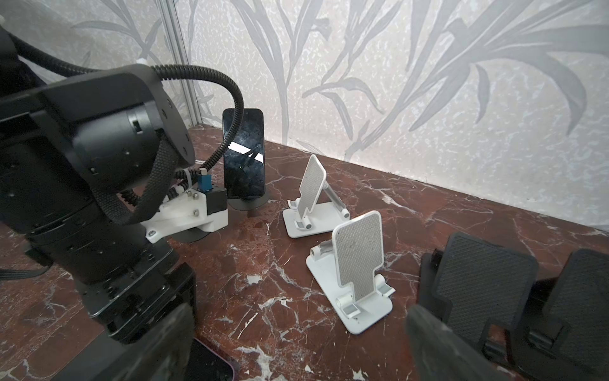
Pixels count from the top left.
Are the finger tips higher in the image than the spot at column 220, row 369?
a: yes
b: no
a

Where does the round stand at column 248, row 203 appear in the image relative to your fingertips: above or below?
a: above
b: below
a

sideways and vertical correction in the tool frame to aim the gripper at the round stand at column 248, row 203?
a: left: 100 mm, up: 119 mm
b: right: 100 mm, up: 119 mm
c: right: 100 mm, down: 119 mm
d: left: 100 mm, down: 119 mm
d

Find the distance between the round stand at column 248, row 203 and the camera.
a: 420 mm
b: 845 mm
a

